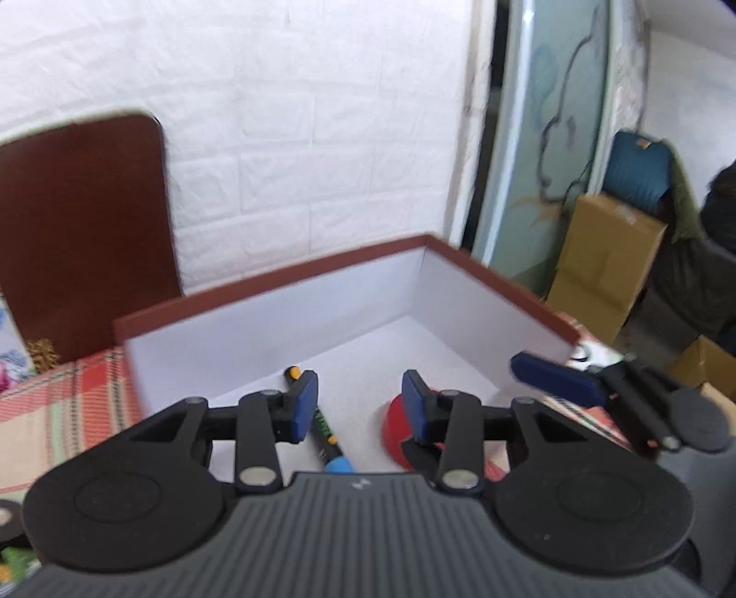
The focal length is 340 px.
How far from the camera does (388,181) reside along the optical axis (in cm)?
50.2

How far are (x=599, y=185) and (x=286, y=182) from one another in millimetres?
1344

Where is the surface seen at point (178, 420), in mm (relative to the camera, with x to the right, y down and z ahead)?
(-50, 35, 82)

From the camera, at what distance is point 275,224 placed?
0.417 metres

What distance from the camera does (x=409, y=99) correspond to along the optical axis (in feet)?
1.473

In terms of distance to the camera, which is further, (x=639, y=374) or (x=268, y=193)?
(x=268, y=193)

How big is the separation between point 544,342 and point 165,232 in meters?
0.370

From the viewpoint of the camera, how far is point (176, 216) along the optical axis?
1.071ft

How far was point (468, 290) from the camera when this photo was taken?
1.025ft

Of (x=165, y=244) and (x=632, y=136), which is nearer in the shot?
(x=165, y=244)

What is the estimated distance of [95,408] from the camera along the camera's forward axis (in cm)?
22.9

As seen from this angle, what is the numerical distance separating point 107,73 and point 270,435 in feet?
1.144

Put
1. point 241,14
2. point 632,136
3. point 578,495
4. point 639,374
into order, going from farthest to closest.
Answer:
1. point 632,136
2. point 241,14
3. point 639,374
4. point 578,495

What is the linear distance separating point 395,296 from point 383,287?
0.026 meters

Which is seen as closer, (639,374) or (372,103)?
(639,374)

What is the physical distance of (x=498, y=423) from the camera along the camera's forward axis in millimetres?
89

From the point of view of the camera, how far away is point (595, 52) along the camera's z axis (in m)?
0.738

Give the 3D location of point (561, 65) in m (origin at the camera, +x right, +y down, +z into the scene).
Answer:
(0.540, -0.615, 0.632)

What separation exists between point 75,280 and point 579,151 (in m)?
1.329

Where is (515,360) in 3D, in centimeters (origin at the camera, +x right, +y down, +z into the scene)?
(8.5, 3.4, 16.9)

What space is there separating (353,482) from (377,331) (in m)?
0.304

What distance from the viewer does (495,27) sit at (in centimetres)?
46.5

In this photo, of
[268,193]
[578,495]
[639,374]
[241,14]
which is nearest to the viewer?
[578,495]
